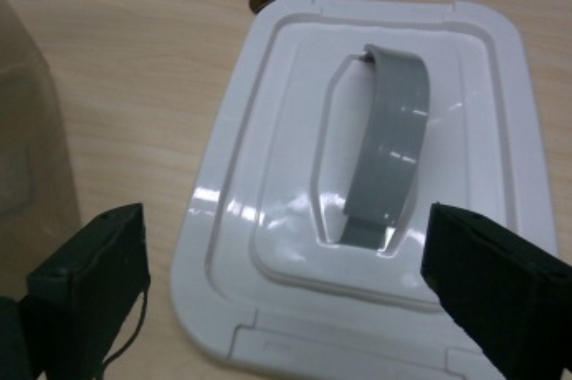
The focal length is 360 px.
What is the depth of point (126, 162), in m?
0.215
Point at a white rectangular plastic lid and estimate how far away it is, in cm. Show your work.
Location: (260, 199)
Opposite edges: (194, 194), (551, 201)
Apparent size = √((551 − 194)² + (201 − 194)²) = 357 px
Actual size ≈ 17.5 cm
Distance from the camera = focal length × actual size ÷ apparent size = 360 × 17.5 ÷ 357 = 17.6 cm
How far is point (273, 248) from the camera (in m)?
0.181
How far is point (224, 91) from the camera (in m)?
0.234
